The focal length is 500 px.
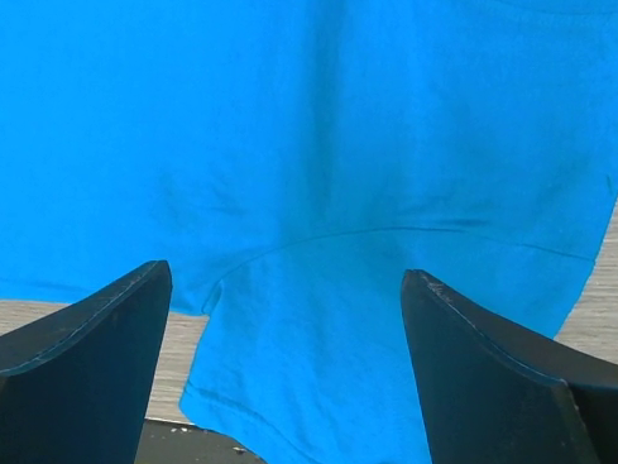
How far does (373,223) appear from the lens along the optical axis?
253mm

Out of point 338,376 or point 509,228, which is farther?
point 338,376

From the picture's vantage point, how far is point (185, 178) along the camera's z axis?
0.275 metres

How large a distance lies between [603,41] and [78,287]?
30.8cm

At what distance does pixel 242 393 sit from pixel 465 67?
207mm

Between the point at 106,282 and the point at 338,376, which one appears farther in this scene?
the point at 106,282

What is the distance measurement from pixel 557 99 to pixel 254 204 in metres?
0.155

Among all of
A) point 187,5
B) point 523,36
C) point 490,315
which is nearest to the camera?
point 490,315

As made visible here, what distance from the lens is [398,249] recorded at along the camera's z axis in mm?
252

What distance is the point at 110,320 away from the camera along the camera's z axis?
0.103 m

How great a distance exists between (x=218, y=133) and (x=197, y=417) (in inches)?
6.27

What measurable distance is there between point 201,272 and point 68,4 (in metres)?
0.176

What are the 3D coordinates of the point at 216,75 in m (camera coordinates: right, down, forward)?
(-0.050, -0.084, 0.263)

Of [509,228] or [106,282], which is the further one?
[106,282]

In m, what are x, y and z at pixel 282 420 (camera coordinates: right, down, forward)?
(-0.015, 0.104, 0.275)

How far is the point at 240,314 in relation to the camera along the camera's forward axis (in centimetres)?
27.5

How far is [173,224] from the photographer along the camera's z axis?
0.918 feet

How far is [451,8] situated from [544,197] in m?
0.098

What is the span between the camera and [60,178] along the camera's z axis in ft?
0.970

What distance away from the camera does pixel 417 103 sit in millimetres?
240

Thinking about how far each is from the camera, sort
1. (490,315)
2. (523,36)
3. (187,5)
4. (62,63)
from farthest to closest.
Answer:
(62,63) → (187,5) → (523,36) → (490,315)

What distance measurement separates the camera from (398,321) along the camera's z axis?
0.256 metres

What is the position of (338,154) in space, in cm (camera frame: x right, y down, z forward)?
(1.5, -3.9, 25.2)
